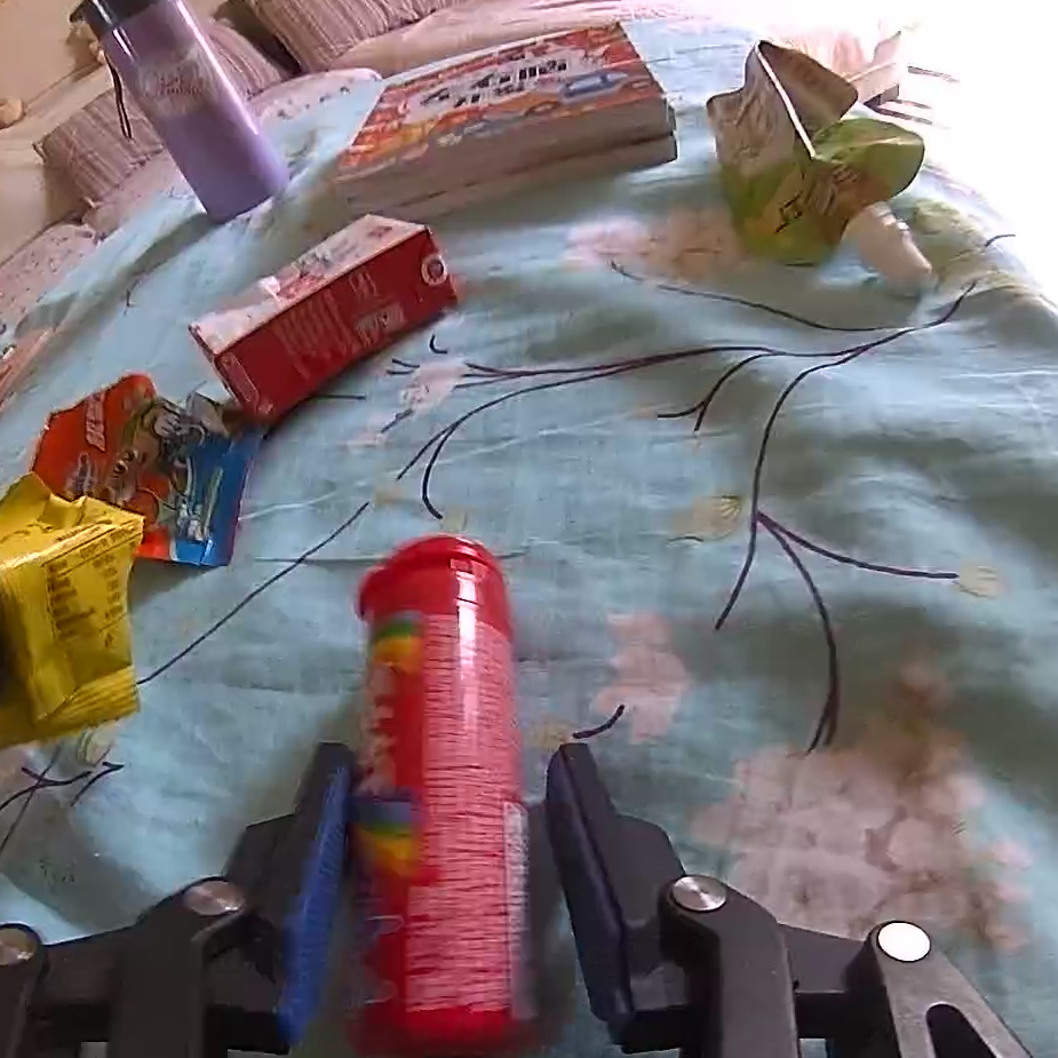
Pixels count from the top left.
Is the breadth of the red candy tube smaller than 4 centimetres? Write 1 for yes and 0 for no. 1
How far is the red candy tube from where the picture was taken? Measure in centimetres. 10 centimetres
